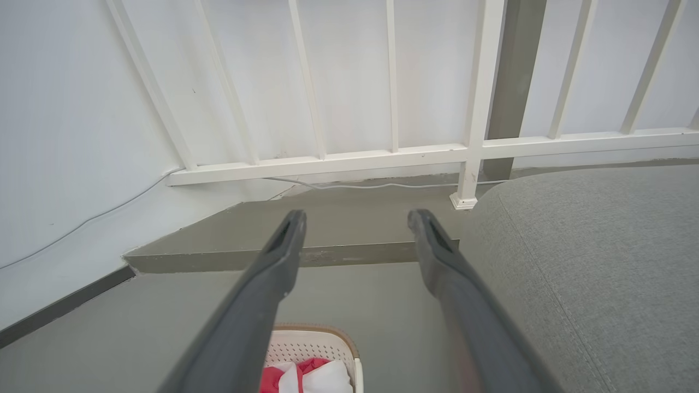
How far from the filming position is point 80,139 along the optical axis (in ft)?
2.03

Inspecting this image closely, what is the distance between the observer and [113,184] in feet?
2.29

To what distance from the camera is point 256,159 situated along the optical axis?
29.46 inches

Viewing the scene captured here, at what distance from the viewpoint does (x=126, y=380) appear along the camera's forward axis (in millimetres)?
544

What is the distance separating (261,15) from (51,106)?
21.36 inches

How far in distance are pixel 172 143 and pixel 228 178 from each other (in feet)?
0.62

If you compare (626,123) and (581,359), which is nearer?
(581,359)

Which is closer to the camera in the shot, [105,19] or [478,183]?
[105,19]

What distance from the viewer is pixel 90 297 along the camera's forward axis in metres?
0.75

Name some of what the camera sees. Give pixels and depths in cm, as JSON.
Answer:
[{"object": "basket", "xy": [312, 344], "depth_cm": 47.3}]

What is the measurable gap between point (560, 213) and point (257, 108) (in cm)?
84.2

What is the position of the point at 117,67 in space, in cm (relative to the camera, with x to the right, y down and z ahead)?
(-55.8, -30.9, 61.9)

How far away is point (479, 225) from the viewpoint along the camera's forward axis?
1.355 ft

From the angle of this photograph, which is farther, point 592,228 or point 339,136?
point 339,136

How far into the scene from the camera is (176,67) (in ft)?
2.29

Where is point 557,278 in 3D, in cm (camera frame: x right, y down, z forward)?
(21.2, 8.4, 26.7)

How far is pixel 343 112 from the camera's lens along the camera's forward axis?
76.6cm

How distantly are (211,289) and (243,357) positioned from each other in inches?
31.04
